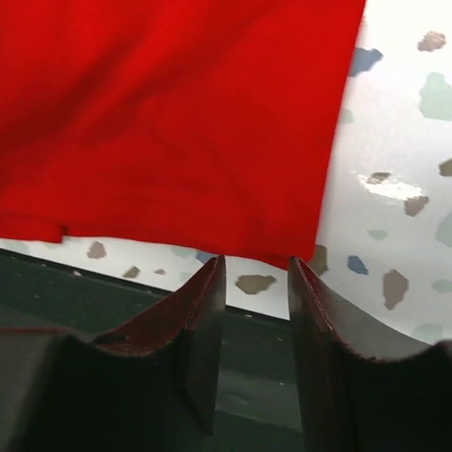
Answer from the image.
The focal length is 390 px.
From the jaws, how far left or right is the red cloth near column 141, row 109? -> Left by 49 mm
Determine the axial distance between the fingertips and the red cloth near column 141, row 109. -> 59 mm
